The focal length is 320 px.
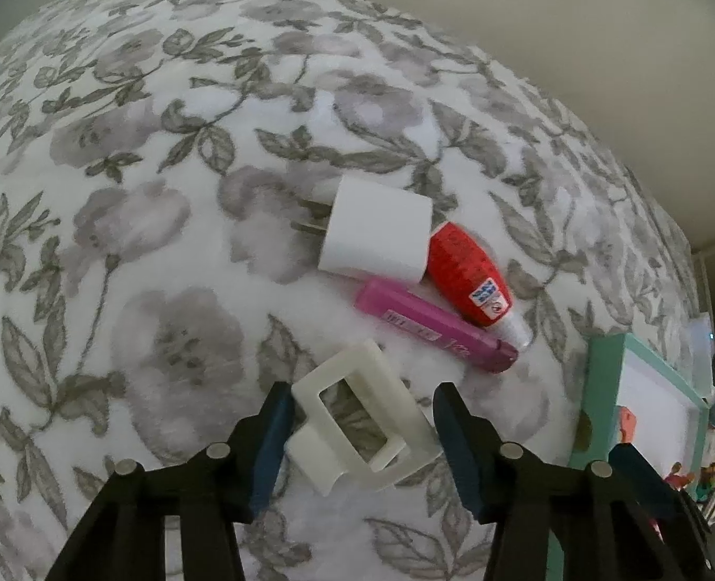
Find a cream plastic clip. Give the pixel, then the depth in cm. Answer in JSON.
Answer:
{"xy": [360, 427], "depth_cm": 12.8}

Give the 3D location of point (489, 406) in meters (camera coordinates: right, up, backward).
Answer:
(0.067, -0.058, -0.147)

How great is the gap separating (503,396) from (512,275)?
0.225ft

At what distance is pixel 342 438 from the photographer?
0.104m

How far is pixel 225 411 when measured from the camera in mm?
116

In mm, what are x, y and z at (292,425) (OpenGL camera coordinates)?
(-24, -49, -108)

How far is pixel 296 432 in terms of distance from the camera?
102 millimetres

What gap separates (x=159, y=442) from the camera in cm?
10.4

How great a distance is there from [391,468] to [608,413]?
13.9 centimetres

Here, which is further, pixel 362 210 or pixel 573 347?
pixel 573 347

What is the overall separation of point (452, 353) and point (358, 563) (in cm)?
11.1

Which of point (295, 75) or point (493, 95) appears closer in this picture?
point (295, 75)

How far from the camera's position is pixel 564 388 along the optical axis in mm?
163

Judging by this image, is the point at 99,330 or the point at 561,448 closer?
the point at 99,330

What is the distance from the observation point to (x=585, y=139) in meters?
0.266

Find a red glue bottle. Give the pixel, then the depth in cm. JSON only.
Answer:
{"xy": [470, 278], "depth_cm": 14.3}

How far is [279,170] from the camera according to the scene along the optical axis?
0.153 m

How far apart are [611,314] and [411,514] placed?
20.8 centimetres

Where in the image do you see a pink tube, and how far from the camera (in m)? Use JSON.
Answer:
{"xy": [431, 333], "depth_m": 0.137}

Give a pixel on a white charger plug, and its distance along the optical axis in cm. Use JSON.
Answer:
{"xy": [376, 236], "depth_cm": 12.7}

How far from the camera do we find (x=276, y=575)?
9.7 centimetres
